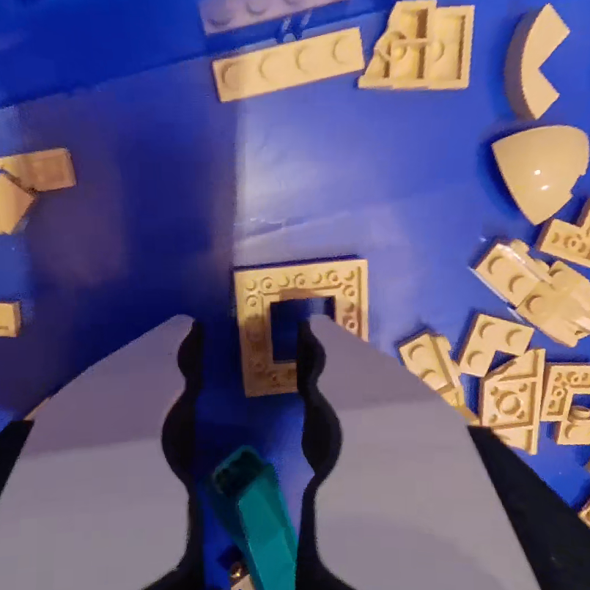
Operator: From the surface at (492, 393), how far is the surface at (72, 432)?
Robot: Around 11.5 centimeters.
Operator: From the surface at (249, 92), how far is the surface at (476, 91)?
Robot: Around 5.3 centimeters.
Operator: From the surface at (360, 161), how far is the surface at (472, 46)?
Robot: Around 3.4 centimeters.
